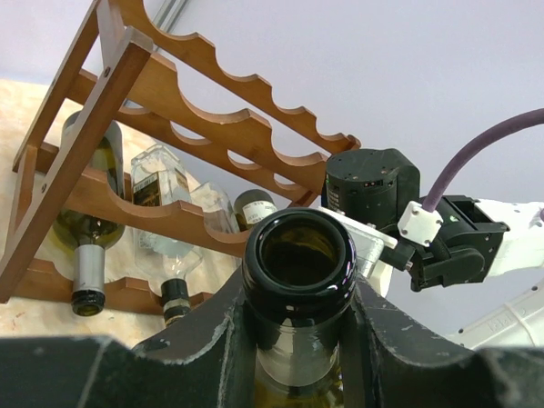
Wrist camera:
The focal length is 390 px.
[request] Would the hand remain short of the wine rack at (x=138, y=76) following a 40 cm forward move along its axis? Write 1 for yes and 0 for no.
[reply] 0
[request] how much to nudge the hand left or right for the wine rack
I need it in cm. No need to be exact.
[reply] Left: 11 cm.
